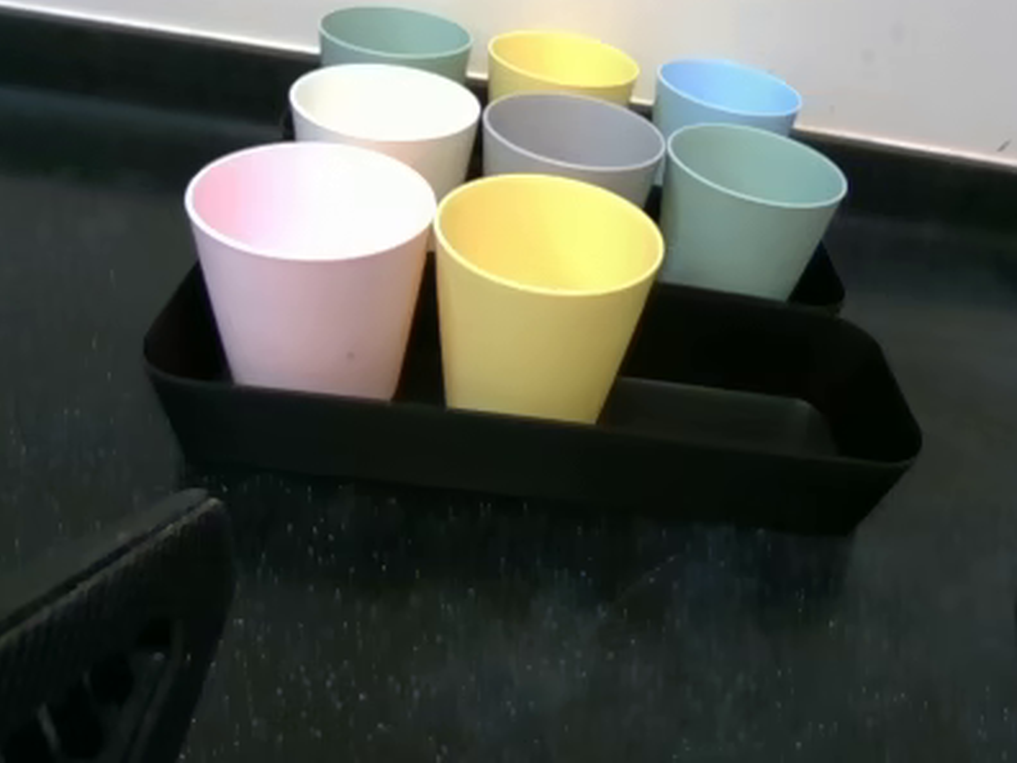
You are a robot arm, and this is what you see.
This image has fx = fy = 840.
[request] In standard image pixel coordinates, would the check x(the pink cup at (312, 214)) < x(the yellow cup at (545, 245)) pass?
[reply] Yes
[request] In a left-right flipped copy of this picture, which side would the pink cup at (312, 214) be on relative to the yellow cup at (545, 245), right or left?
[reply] Right
